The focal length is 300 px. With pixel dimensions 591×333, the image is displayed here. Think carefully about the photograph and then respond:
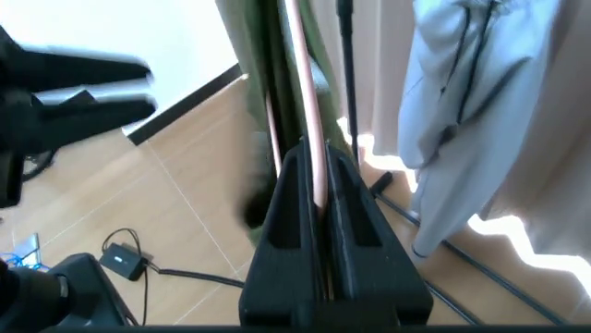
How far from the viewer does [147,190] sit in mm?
1558

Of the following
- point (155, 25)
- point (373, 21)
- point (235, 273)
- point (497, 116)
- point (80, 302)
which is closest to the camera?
point (497, 116)

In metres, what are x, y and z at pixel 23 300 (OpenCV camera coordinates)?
(-0.347, 0.168, 0.377)

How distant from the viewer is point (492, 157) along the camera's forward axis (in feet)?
1.231

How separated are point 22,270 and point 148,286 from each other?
921 millimetres

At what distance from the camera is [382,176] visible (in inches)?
47.13

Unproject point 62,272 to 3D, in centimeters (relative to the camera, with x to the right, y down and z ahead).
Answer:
(-36.2, 16.2, 46.0)

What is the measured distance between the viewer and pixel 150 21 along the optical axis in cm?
156.7

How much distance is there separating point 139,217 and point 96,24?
3.253ft

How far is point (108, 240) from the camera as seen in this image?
1425mm

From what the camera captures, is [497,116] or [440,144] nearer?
[497,116]

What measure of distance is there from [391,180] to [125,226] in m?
1.263

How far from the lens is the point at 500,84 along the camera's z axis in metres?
0.294

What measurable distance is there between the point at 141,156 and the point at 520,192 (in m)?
1.771

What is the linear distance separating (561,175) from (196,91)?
1.792 m

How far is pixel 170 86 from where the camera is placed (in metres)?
1.857

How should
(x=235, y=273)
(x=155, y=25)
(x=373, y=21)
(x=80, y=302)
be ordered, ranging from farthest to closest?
1. (x=155, y=25)
2. (x=235, y=273)
3. (x=373, y=21)
4. (x=80, y=302)

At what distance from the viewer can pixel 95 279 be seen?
0.451 meters

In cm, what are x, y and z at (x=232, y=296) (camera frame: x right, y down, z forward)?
(-23.0, 47.6, 110.7)

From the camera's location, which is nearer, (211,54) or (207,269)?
(207,269)

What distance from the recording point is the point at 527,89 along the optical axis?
10.75 inches

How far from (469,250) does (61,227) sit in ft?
6.238

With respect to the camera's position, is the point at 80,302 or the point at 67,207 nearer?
the point at 80,302
